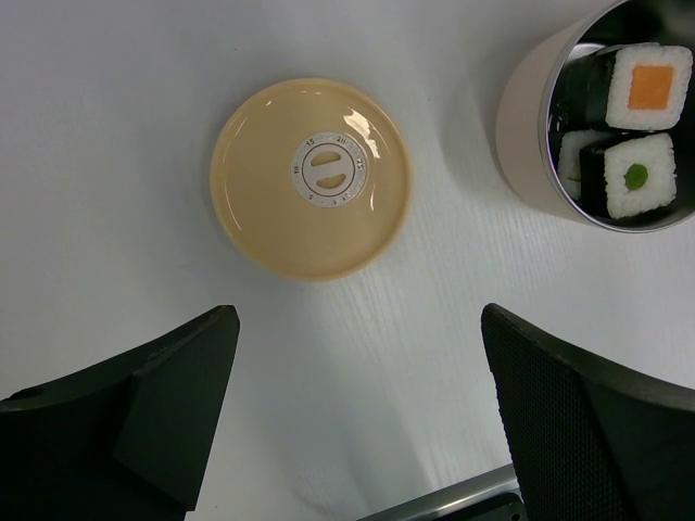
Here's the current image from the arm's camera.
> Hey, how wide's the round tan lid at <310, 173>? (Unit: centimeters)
About 11.5 centimeters.
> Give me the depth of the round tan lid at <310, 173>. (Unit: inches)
9.6 inches or so.
